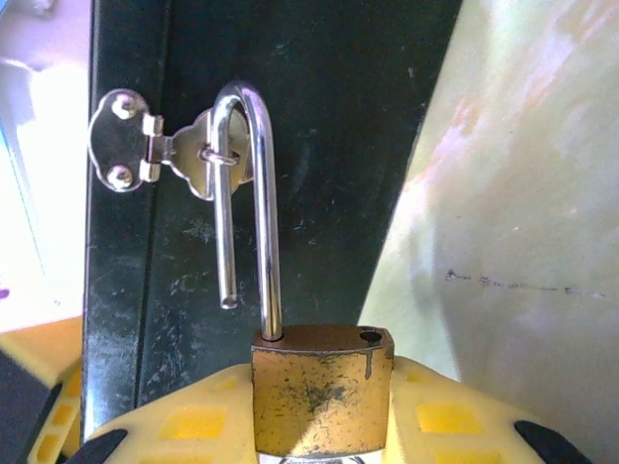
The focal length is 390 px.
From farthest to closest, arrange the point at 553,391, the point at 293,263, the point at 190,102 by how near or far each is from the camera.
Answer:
the point at 293,263 > the point at 190,102 > the point at 553,391

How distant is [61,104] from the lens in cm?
25.4

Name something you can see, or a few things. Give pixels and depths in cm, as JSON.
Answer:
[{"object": "latch", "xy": [152, 148], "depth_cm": 9.3}, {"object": "brass padlock", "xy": [323, 392], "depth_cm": 7.8}]

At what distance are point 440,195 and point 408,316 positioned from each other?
36 millimetres

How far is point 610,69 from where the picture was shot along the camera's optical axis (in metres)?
0.066

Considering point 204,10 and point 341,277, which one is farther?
point 341,277

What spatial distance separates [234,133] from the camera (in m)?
0.096

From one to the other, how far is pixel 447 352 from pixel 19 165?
309 mm

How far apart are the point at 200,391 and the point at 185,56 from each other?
7.6cm

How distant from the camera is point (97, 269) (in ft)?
0.342

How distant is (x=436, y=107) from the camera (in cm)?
10.8

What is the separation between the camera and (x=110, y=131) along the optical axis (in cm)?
9.0

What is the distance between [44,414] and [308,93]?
0.477 feet

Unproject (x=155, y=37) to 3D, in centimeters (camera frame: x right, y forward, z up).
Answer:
(-3.5, 8.7, 4.4)

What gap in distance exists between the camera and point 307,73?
10.2 cm

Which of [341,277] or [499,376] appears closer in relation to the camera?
[499,376]

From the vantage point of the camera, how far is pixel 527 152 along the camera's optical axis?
8.0 centimetres

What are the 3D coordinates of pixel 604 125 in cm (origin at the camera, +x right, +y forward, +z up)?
(5.1, 6.6, 1.9)
